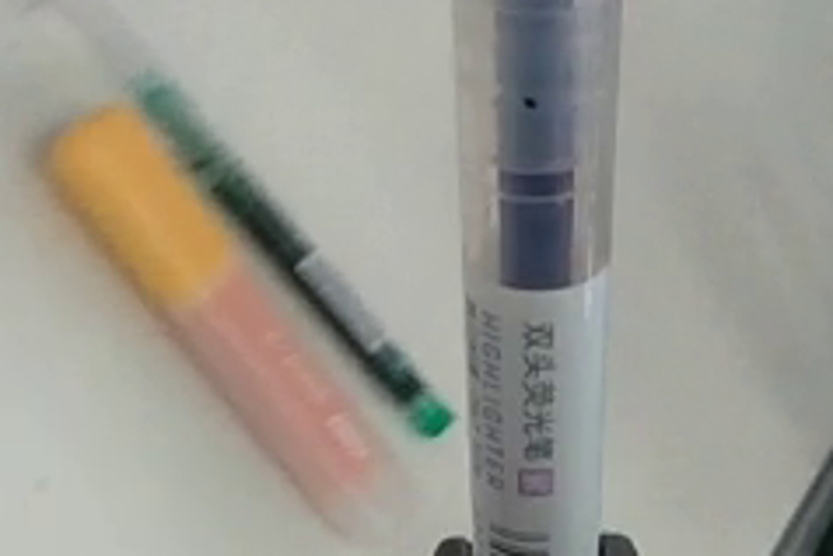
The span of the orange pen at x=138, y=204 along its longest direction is 121 mm.
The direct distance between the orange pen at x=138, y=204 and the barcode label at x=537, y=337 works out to 226 mm.
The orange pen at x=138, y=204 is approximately 22 mm in width.
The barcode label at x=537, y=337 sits 90 mm from the camera.
